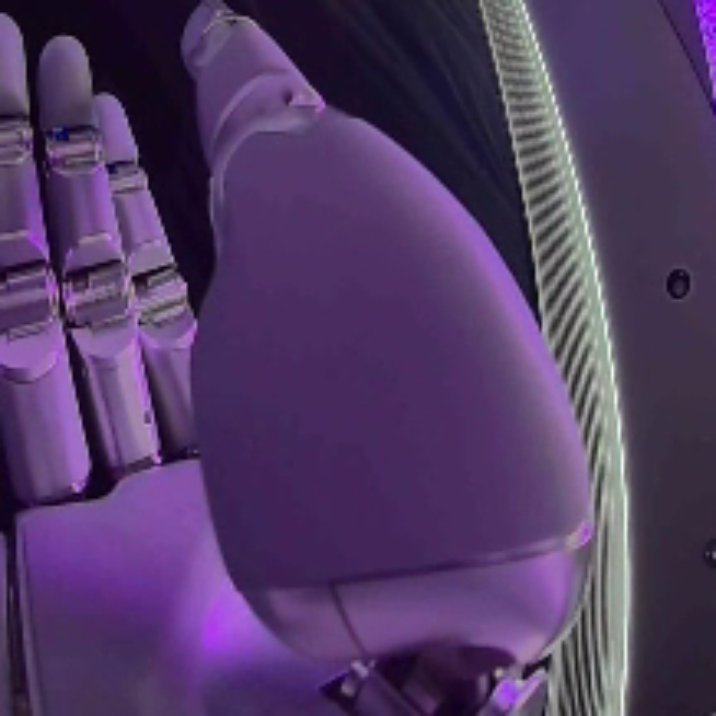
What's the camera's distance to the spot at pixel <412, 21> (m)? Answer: 1.33
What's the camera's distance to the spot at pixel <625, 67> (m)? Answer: 1.40
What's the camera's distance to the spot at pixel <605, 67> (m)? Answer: 1.47
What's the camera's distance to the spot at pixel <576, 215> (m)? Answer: 1.47
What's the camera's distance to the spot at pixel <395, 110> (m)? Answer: 1.11
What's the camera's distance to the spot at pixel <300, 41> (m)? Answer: 0.86
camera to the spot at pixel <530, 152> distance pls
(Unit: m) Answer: 1.65
